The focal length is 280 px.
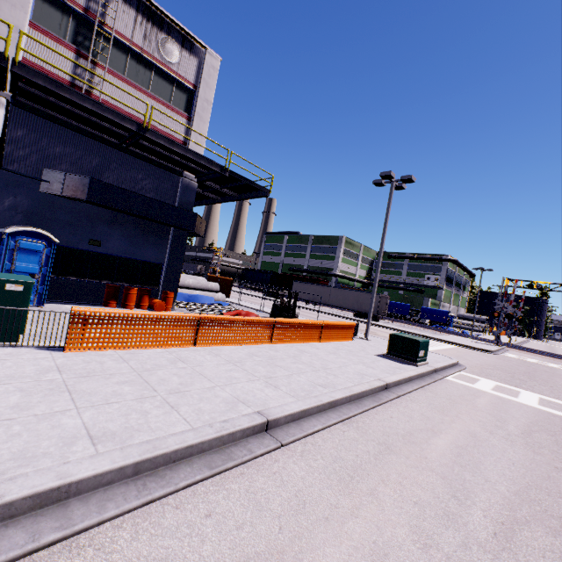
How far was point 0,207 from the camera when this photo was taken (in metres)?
11.1

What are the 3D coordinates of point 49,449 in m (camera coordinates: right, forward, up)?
(-2.69, 3.27, -1.96)

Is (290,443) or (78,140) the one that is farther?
(78,140)

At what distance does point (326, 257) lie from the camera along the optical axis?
2406 inches

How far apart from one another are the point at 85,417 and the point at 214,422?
1.82m

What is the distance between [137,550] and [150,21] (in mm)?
19892

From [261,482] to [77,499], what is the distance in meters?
2.06

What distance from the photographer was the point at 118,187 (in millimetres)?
12633

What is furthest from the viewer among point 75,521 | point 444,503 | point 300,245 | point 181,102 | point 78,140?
point 300,245

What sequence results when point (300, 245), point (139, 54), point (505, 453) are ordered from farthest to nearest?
1. point (300, 245)
2. point (139, 54)
3. point (505, 453)

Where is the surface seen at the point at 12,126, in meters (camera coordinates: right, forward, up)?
(-10.55, 11.05, 6.10)

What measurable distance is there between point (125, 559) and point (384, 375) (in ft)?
27.8

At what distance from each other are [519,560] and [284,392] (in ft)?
13.5

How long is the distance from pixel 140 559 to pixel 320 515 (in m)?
1.95

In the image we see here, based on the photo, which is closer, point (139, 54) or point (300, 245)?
point (139, 54)

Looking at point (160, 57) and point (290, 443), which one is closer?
point (290, 443)

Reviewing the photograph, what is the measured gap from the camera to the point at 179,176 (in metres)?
16.0

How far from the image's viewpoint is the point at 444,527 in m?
3.52

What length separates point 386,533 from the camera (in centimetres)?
326

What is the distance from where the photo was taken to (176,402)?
16.2 feet

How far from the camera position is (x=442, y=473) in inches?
185

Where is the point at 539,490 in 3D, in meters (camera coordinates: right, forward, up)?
(4.34, 4.71, -3.51)

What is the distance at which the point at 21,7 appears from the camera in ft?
35.1
